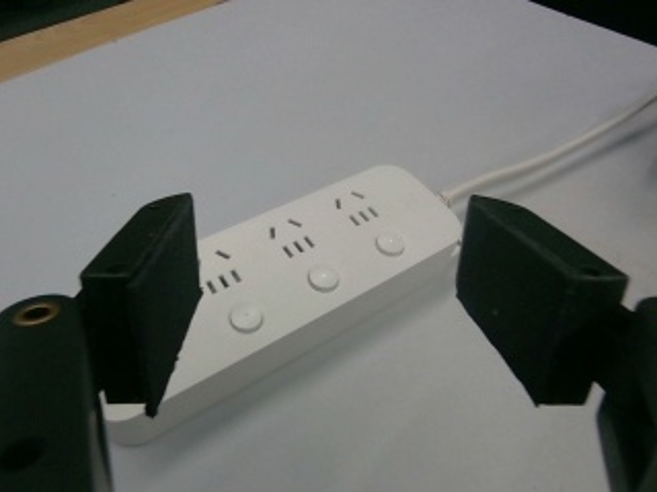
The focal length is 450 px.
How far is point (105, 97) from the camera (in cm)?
34.8
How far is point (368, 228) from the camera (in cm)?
23.5
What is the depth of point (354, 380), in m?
0.215
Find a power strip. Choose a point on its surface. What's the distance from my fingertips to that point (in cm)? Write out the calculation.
Where the fingertips would meet: pixel (338, 271), depth: about 11.2 cm
Power strip: pixel (304, 269), depth: about 21.6 cm
Ahead = object depth - fingertip depth = 21.6 - 11.2 = 10.4 cm
Right of the fingertips: about -0.6 cm
Down from the fingertips: about 0.5 cm
Distance = sqrt(ahead^2 + right^2 + down^2) = sqrt(10.4^2 + (-0.6)^2 + 0.5^2) = 10.4 cm
